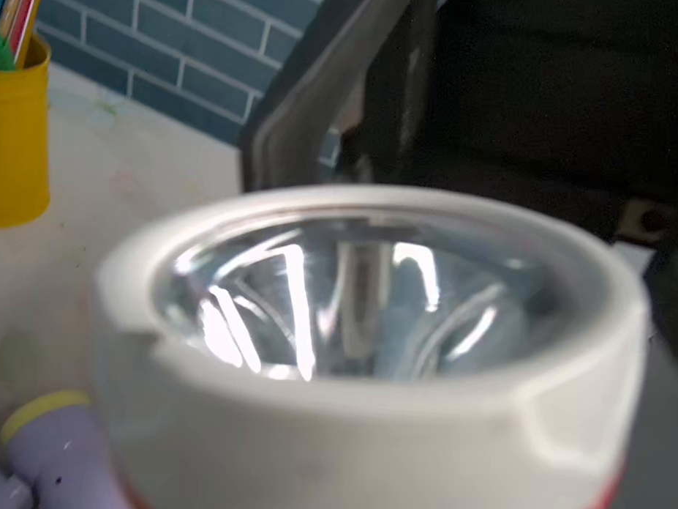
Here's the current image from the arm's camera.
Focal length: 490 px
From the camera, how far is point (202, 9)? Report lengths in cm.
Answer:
About 61.4 cm
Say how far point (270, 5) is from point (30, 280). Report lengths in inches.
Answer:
About 15.5 in
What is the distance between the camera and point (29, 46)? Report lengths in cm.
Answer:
About 38.2 cm
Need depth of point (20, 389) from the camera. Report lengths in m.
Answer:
About 0.303 m
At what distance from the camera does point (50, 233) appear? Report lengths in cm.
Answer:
About 40.8 cm
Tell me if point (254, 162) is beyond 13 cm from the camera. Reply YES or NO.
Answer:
NO
